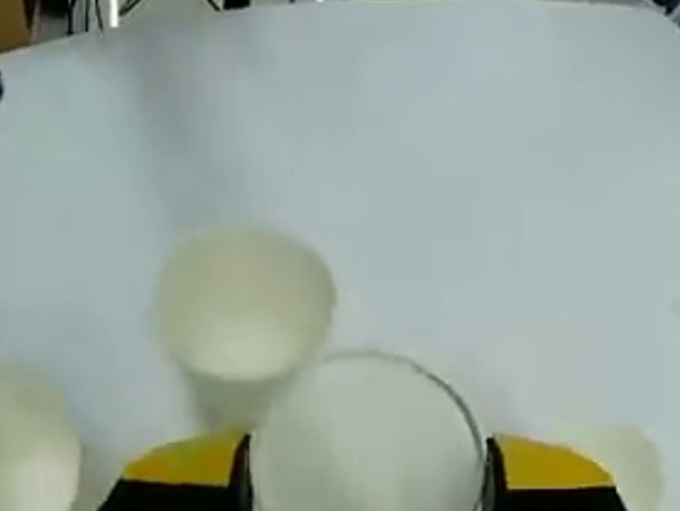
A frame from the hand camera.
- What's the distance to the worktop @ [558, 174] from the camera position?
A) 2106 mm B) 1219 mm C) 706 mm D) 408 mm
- D
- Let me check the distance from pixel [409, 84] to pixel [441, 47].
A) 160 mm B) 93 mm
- B
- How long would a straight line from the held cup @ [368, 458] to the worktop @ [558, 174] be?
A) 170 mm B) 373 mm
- B
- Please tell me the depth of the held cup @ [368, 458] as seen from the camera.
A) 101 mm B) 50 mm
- A
